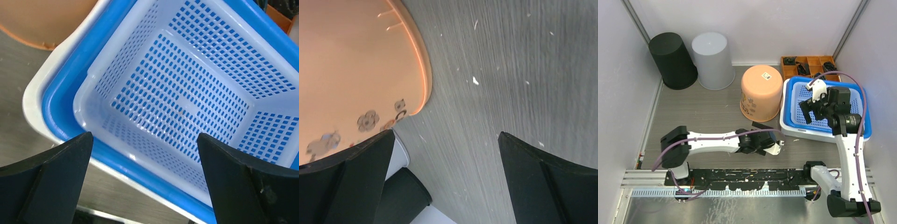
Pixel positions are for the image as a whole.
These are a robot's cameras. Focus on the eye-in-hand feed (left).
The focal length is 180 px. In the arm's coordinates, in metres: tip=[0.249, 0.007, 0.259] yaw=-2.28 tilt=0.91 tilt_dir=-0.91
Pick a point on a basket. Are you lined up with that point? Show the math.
Basket: pixel (186, 102)
Spot straight below the gripper: (121, 125)
Gap right in the image ≈ 0.136 m
Gap up in the image ≈ 0.044 m
Image right, in the arm's axes = (cos(yaw), sin(yaw)) = (cos(-2.28), sin(-2.28)) = (-0.651, -0.759)
Image up, in the arm's axes = (-sin(yaw), cos(yaw)) = (0.759, -0.651)
Move = gap right × image right + gap up × image up = 0.136 × (-0.651, -0.759) + 0.044 × (0.759, -0.651) = (-0.055, -0.132) m
Goal = tip + move = (0.249, 0.007) + (-0.055, -0.132) = (0.194, -0.125) m
Length of the move = √((-0.055)² + (-0.132)²) = 0.143 m
Lined up (within 0.02 m)? 0.143 ≥ 0.02, so no
